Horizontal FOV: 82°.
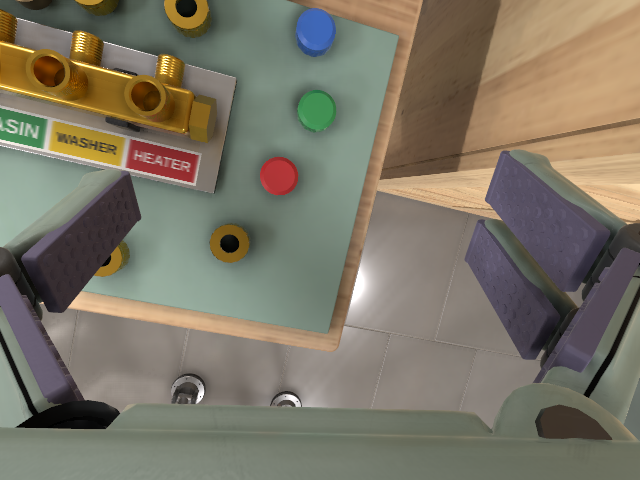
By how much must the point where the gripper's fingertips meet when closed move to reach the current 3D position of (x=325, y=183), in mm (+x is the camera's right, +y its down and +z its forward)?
(8, -34, 181)

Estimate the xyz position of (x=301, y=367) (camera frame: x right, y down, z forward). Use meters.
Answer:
(-0.057, 0.394, 1.142)

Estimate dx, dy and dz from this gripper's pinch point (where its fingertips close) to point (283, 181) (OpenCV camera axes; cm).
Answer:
(-2.5, -3.2, 15.8)

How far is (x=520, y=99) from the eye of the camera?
317mm

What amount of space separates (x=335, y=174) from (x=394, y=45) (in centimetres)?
11.5

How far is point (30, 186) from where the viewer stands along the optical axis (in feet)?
0.926

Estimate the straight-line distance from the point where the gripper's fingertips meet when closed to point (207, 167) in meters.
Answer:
0.189

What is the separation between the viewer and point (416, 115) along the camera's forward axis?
566 millimetres

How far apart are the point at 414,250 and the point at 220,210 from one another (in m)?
0.918

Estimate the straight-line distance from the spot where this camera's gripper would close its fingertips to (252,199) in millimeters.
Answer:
184

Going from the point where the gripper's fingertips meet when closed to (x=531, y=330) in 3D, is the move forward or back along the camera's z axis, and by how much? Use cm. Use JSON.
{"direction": "back", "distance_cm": 3.0}

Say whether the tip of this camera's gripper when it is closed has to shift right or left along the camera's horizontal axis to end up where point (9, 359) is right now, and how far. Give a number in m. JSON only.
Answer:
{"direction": "left", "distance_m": 0.049}

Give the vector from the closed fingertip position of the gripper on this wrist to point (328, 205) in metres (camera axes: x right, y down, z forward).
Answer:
(0.010, -0.016, 0.183)

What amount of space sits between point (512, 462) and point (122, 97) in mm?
281

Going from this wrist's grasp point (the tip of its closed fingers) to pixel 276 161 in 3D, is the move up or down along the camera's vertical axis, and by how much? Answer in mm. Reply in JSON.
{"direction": "up", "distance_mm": 47}

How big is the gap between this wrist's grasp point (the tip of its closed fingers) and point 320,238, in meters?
0.187

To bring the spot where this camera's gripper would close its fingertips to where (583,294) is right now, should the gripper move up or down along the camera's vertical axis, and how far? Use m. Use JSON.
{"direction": "down", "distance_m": 0.026}

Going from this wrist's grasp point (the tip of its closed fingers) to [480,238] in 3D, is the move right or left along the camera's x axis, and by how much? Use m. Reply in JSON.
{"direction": "right", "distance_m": 0.060}

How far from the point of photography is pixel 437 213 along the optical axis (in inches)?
44.61

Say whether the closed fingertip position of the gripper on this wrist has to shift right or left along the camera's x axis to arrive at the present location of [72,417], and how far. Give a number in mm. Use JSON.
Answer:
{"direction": "left", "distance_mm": 32}
